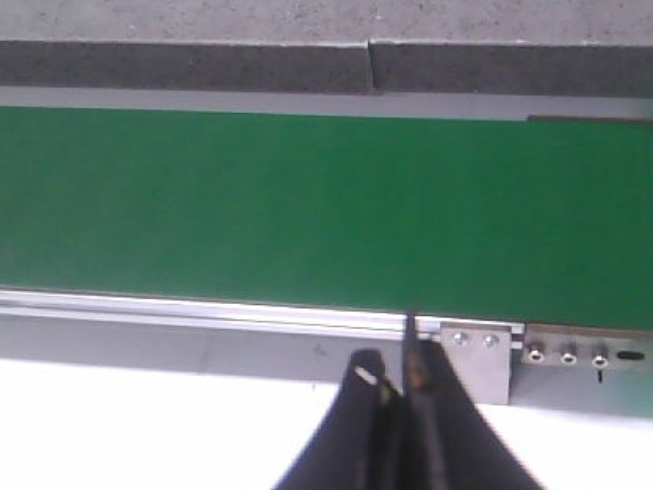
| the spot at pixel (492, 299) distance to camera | 37.0 centimeters. |
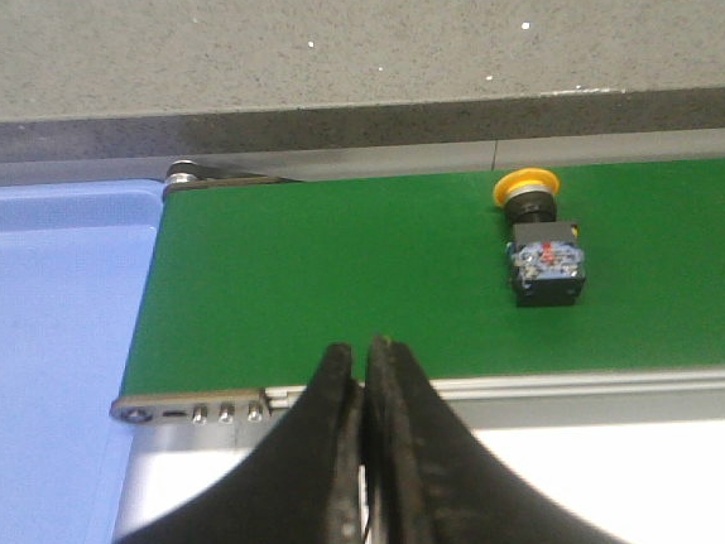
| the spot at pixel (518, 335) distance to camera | 33.5 centimeters. |
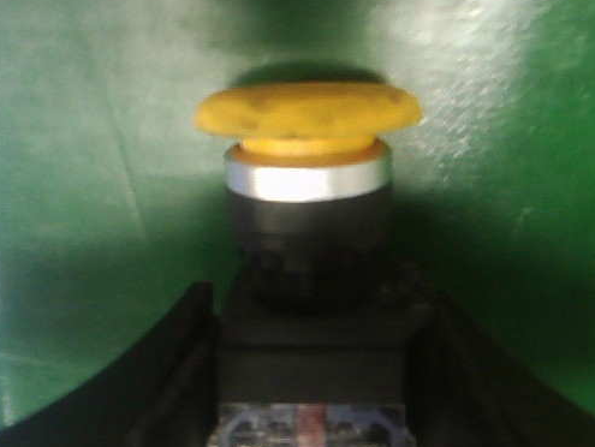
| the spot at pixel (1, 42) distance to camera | 12.0 centimeters. |
